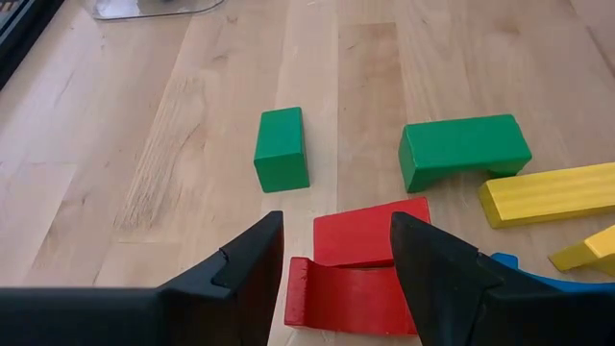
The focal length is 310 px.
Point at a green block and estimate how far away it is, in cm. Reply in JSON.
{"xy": [447, 147], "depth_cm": 16.6}
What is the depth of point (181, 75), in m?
0.258
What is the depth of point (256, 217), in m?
0.189
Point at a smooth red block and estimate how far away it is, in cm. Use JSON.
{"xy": [351, 232], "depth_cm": 16.7}
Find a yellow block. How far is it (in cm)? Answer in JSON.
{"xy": [564, 193], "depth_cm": 16.2}
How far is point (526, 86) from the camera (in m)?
0.214
